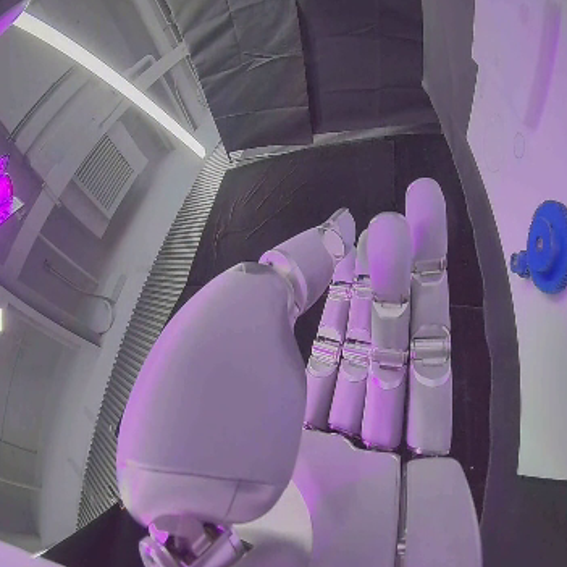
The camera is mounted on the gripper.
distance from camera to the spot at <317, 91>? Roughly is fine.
1.00 meters.
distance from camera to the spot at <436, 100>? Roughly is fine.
0.40 meters.
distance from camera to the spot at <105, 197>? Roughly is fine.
1.60 meters.
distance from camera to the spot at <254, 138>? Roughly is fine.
1.25 meters.
